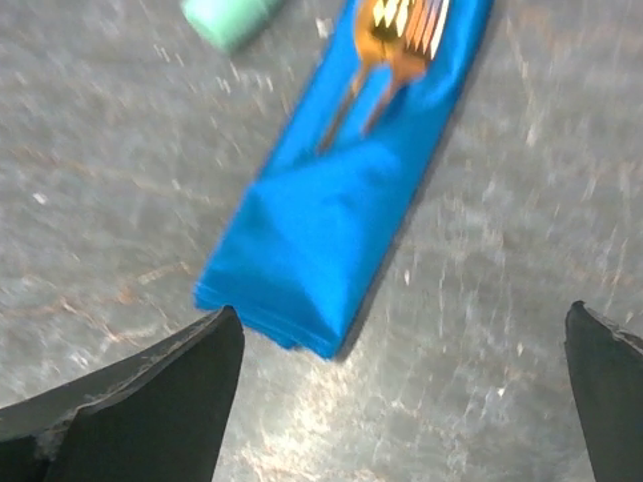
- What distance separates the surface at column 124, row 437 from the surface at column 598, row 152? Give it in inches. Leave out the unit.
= 11.4
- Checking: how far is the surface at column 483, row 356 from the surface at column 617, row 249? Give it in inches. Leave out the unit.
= 3.5
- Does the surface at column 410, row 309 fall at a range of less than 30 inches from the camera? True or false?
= True
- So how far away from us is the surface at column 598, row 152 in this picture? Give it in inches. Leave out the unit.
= 11.9
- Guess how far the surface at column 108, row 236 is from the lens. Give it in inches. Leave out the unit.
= 15.7
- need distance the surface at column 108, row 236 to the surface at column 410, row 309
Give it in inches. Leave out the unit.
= 8.2
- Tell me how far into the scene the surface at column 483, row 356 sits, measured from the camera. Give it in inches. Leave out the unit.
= 11.5
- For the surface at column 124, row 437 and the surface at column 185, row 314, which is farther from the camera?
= surface at column 185, row 314
